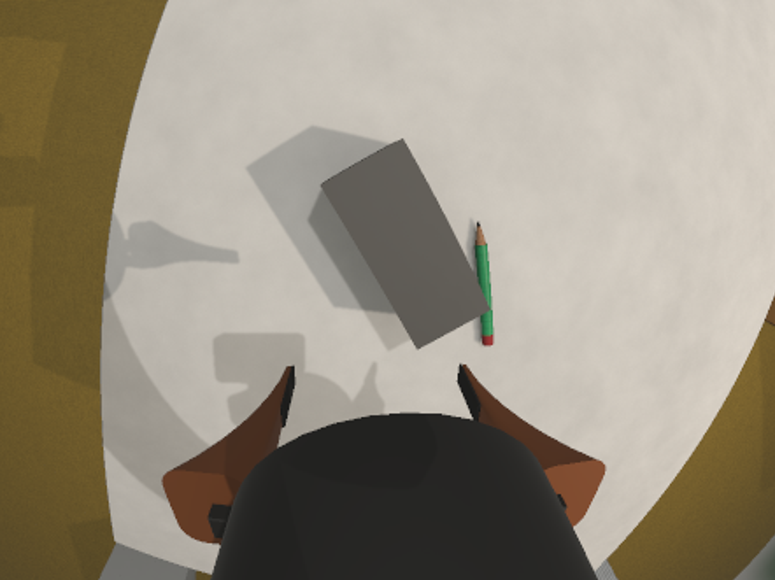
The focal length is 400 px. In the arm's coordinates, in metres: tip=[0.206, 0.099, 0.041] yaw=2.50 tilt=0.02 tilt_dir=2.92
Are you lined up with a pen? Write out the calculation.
Pen: pixel (486, 284)
Where the gripper would land: (363, 281)
Gap right in the picture ≈ 0.092 m
Gap up in the picture ≈ 0.001 m
Picture right, in the arm's axes = (cos(yaw), sin(yaw)) = (cos(2.50), sin(2.50)) = (-0.801, 0.598)
Picture up, in the arm's axes = (-sin(yaw), cos(yaw)) = (-0.598, -0.801)
Move = gap right * picture right + gap up * picture up = 0.092 * (-0.801, 0.598) + 0.001 * (-0.598, -0.801) = (-0.074, 0.054) m
Target = tip + move = (0.206, 0.099) + (-0.074, 0.054) = (0.132, 0.153) m
Length of the move = sqrt((-0.074)^2 + 0.054^2) = 0.092 m
Lined up (within 0.02 m)? 0.092 >= 0.02, so no
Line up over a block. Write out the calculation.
Block: pixel (407, 242)
Where the gripper would land: (363, 281)
Gap right in the picture ≈ 0.023 m
Gap up in the picture ≈ 0.041 m
Picture right, in the arm's axes = (cos(yaw), sin(yaw)) = (cos(2.50), sin(2.50)) = (-0.801, 0.598)
Picture up, in the arm's axes = (-sin(yaw), cos(yaw)) = (-0.598, -0.801)
Move = gap right * picture right + gap up * picture up = 0.023 * (-0.801, 0.598) + 0.041 * (-0.598, -0.801) = (-0.043, -0.019) m
Target = tip + move = (0.206, 0.099) + (-0.043, -0.019) = (0.163, 0.080) m
Length of the move = sqrt((-0.043)^2 + (-0.019)^2) = 0.047 m
Lined up before moving (within 0.02 m)? 0.047 >= 0.02, so no
